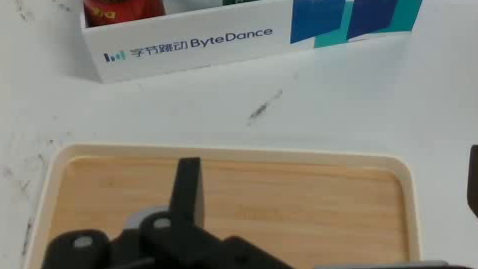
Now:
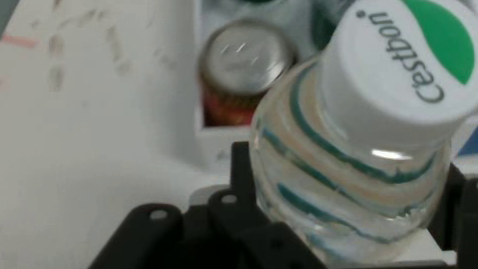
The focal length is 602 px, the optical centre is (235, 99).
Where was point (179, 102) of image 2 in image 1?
[75, 34]
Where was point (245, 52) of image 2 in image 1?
out of view
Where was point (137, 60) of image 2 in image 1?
[37, 8]
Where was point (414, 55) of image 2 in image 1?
out of view
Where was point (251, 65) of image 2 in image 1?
out of view
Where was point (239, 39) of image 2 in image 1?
out of view
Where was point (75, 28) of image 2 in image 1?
out of view
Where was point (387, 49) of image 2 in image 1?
out of view
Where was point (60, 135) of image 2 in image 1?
out of view
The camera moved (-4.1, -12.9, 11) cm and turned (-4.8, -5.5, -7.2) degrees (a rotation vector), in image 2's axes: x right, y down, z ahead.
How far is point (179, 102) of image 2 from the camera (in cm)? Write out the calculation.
Match in image 1: (75, 34)
Lens distortion: small
Without the rotation = (75, 34) rotated by (4.8, 5.5, 7.2) degrees = (146, -32)
Parallax in y = -32 − 102 = -134 px
Pixels from centre = -32 − 99 = -131 px
Depth = (focal length × move down − pixels from centre × move ahead) / parallax = (602 × (-12.9) − (-131) × 11) / (-134) = (-7765.8 − (-1441)) / (-134) = -6324.8 / (-134) = 47.2 cm
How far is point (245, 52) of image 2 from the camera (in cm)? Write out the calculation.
Match in image 1: out of view, so can't triangulate
Depth by eye ≈ 36.0 cm
